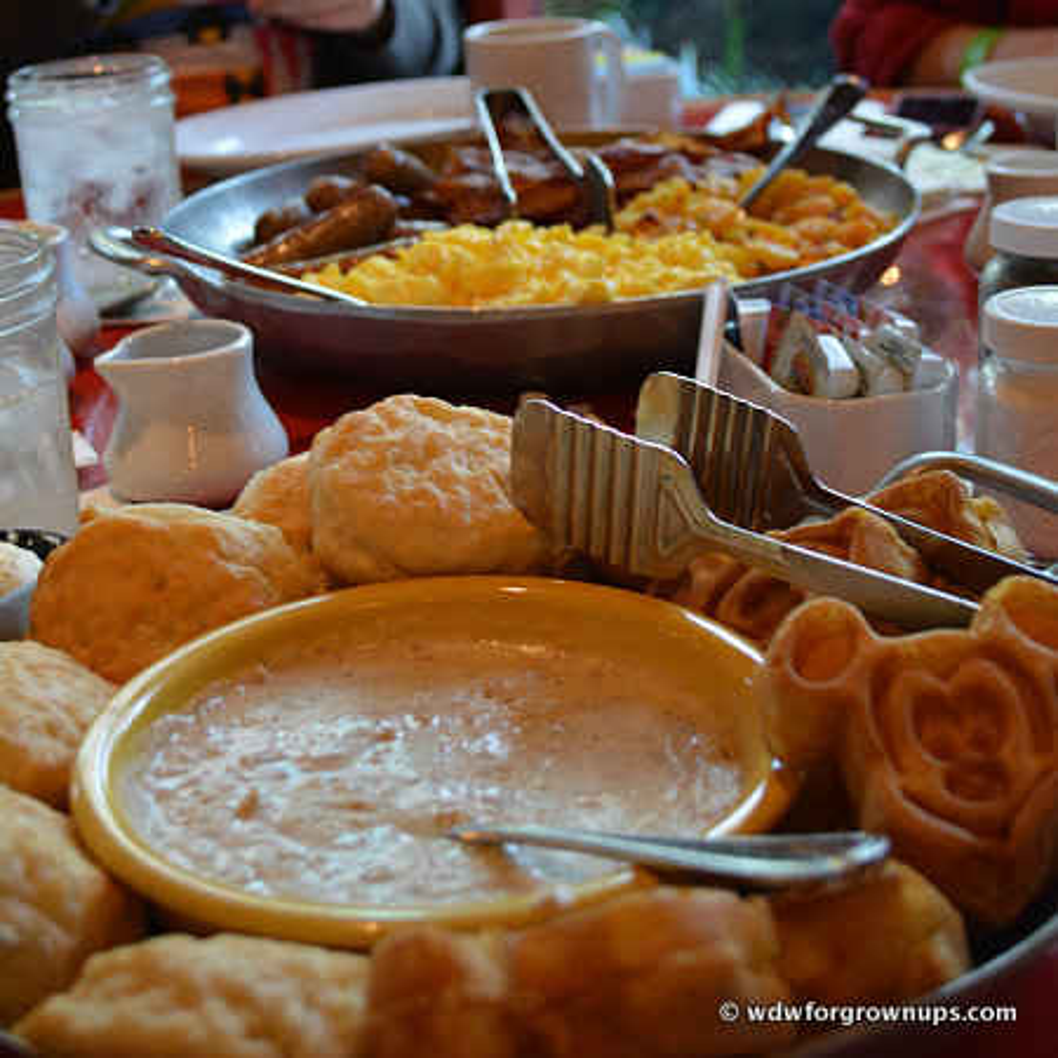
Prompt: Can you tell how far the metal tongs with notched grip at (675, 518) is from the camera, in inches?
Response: It's 20.5 inches away.

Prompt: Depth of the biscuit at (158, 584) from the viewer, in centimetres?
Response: Its depth is about 52.7 centimetres.

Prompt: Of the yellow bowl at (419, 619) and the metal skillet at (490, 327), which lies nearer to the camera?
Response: That would be the yellow bowl.

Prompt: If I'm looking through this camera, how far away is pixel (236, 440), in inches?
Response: 28.1 inches or so.

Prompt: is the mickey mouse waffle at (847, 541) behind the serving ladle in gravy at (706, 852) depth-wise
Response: yep

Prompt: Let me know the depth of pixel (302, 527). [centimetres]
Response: Close to 57.2 centimetres.

